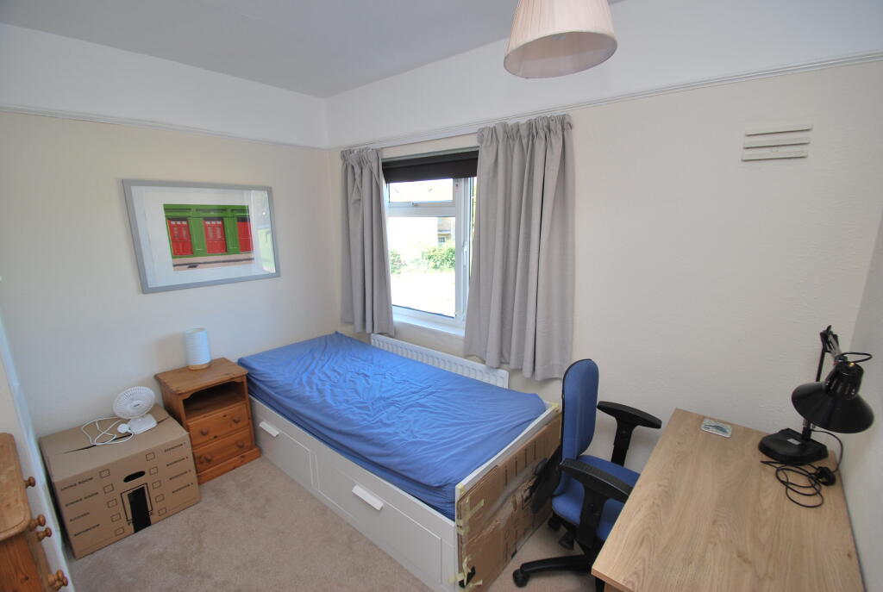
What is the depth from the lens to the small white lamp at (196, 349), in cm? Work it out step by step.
Edges: (194, 328), (200, 369)
True span across the line of sight ≈ 26.7 cm
Span in the image = √((200 − 194)² + (369 − 328)²) = 41 px
Focal length ≈ 370 px
Depth = focal length × true span / span in the image = 370 × 26.7 / 41 = 241.0 cm
